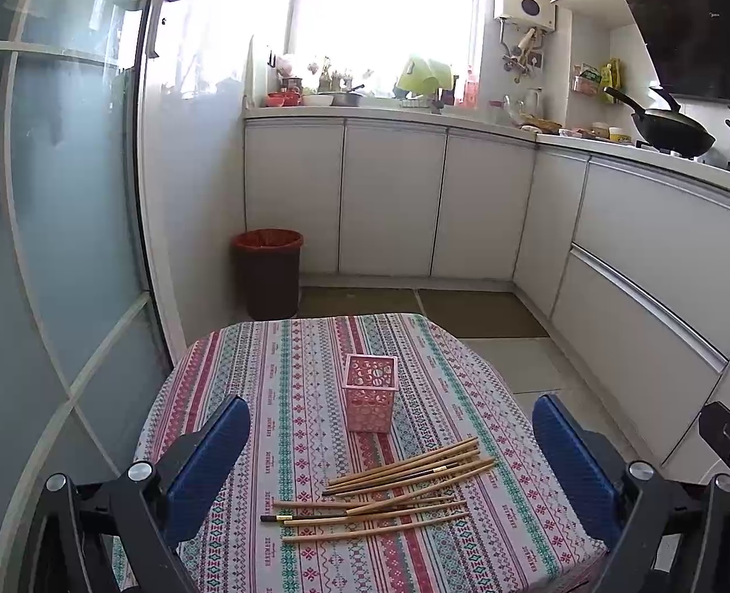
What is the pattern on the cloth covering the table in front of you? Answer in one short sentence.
It has colorful stripes filled with small geometric motifs.
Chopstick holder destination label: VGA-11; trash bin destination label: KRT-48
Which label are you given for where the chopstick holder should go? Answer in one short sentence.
The chopstick holder should go to VGA-11.
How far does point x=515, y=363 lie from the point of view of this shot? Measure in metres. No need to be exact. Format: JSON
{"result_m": 1.10}
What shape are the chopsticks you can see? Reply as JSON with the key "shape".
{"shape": "long and thin"}
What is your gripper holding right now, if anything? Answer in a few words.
Nothing, it is empty.
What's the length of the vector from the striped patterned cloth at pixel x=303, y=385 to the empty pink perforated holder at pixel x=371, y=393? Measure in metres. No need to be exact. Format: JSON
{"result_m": 0.18}
